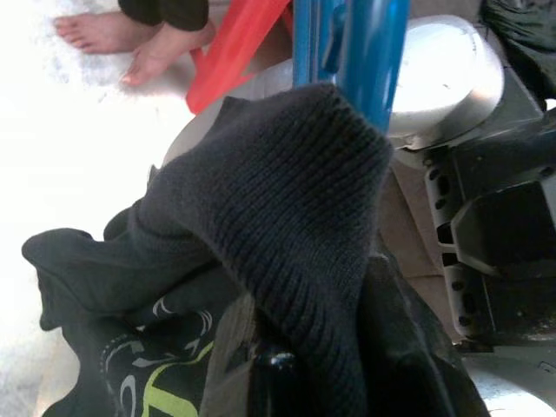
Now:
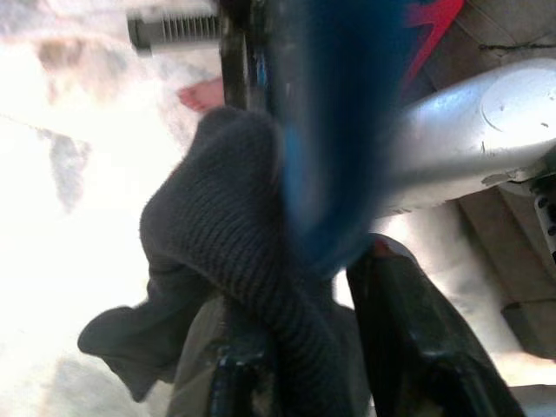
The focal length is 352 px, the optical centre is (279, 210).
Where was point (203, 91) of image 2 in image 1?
[88, 25]
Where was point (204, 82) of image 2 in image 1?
[90, 15]
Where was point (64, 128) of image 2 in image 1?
out of view
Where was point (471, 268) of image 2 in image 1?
hidden
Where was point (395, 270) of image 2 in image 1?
on the gripper
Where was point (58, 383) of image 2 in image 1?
out of view
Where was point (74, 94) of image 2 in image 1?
out of view
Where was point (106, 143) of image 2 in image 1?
out of view
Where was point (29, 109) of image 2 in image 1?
out of view
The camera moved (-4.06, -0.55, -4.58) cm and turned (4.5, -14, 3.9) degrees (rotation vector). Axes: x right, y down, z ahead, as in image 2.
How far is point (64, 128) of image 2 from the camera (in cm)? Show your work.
In image 1: out of view, so can't triangulate
Depth by eye ≈ 79.6 cm
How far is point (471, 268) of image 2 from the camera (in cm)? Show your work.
In image 1: hidden, so can't triangulate
Depth by eye ≈ 89.8 cm
